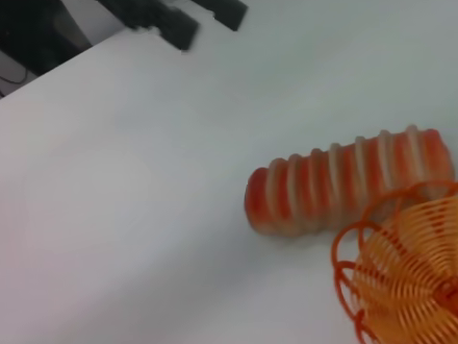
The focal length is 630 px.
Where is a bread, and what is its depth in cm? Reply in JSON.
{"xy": [346, 178], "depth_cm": 41.8}
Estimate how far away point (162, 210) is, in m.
0.517
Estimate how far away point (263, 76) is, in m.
0.629
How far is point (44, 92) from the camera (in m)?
0.795
